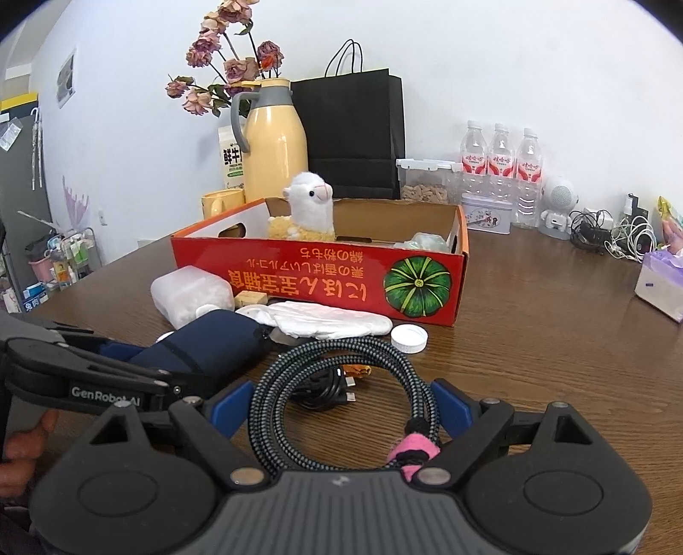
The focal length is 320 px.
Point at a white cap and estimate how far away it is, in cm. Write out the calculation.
Pixel: (409, 338)
Edges: (391, 338), (427, 338)
Apparent size = 427 - 391 = 36 px
Physical size ≈ 2.9 cm
Distance = focal length · physical size / apparent size = 320 · 2.9 / 36 = 25.8 cm
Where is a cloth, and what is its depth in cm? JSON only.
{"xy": [295, 319], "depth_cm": 24.7}
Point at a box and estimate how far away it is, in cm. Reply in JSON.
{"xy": [357, 272], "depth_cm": 28.0}
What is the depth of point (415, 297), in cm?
27.4
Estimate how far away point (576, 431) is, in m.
0.067
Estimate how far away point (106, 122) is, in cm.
102.4
